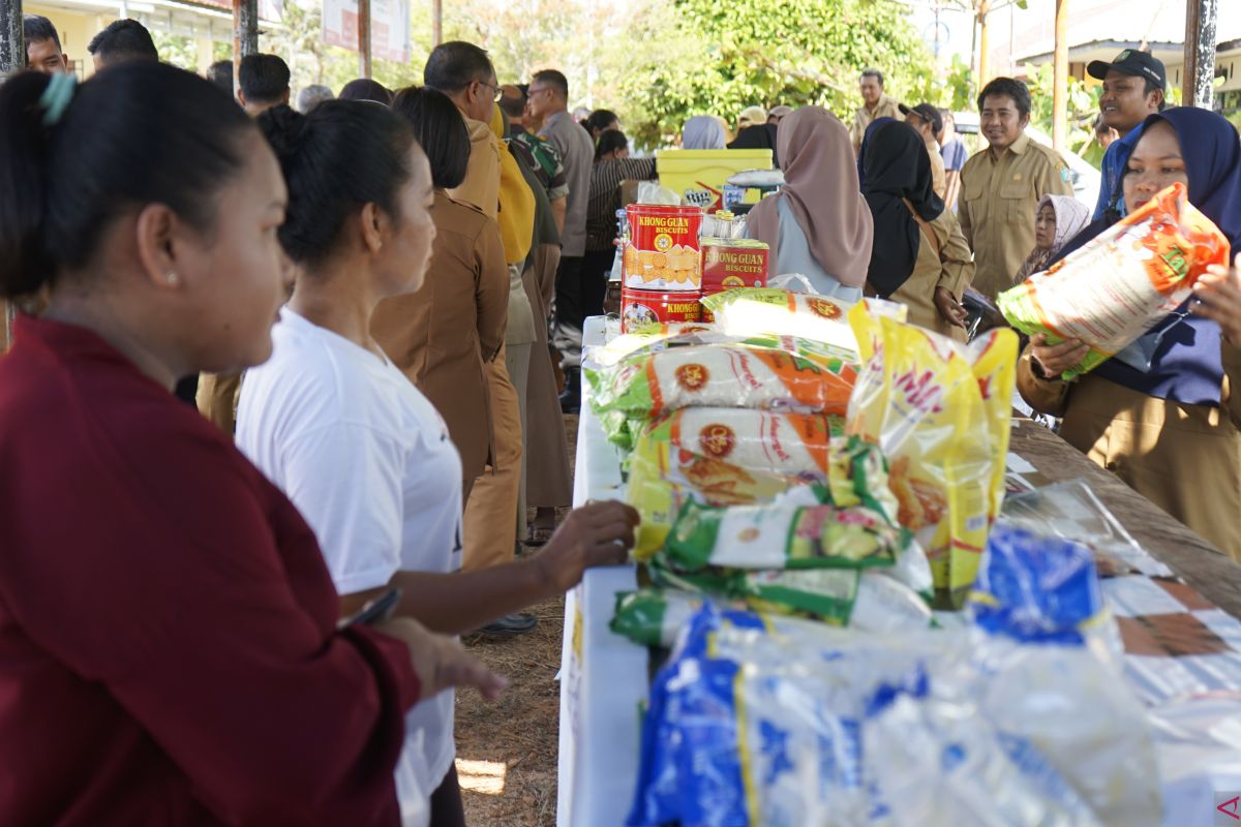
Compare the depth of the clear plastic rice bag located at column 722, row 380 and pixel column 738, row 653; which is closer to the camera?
Pixel column 738, row 653.
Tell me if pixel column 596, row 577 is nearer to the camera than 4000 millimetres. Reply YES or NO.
YES.
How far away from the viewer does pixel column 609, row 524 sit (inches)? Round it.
80 inches.
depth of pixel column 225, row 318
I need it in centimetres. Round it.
168 centimetres.
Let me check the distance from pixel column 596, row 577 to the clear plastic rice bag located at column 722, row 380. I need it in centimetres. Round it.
47 centimetres.
